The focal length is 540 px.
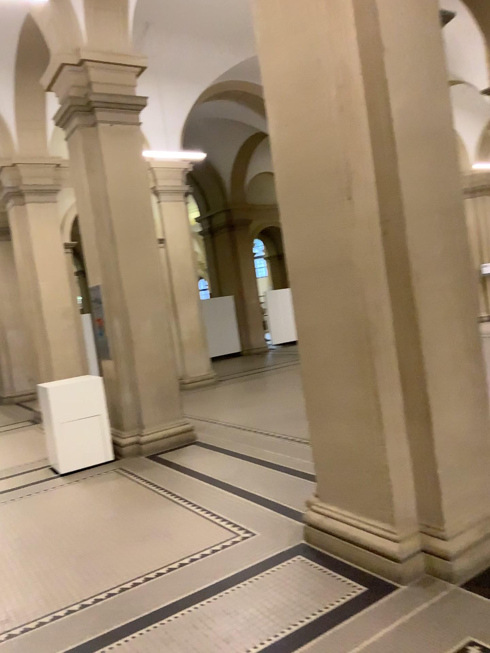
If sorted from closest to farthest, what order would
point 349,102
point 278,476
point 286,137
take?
point 349,102, point 286,137, point 278,476

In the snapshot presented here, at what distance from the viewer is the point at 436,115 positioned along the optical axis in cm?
305

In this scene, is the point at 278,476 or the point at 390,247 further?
the point at 278,476

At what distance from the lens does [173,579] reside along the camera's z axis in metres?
3.27

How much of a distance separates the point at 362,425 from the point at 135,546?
188cm

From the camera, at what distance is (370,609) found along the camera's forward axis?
269 cm

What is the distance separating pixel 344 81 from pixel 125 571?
3219 millimetres

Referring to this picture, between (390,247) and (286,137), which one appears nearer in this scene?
(390,247)

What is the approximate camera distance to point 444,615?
2.56 metres

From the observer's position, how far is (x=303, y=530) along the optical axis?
12.0 feet

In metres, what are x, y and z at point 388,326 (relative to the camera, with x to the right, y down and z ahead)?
(0.78, 0.01, 2.99)

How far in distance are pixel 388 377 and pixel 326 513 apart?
980 mm

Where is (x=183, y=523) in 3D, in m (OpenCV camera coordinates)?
(-0.47, 1.50, 4.12)

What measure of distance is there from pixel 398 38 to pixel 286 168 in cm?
91

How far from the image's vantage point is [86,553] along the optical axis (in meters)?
3.80

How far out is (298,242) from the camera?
10.9 ft

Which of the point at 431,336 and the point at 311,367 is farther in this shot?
the point at 311,367

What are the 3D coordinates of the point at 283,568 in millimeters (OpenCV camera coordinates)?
(219, 1436, 3195)

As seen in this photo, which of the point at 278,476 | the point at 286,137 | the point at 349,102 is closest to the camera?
the point at 349,102

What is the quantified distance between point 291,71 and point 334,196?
0.81 metres

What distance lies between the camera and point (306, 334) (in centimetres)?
342

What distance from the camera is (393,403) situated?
300cm

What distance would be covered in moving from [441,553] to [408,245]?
1648 millimetres
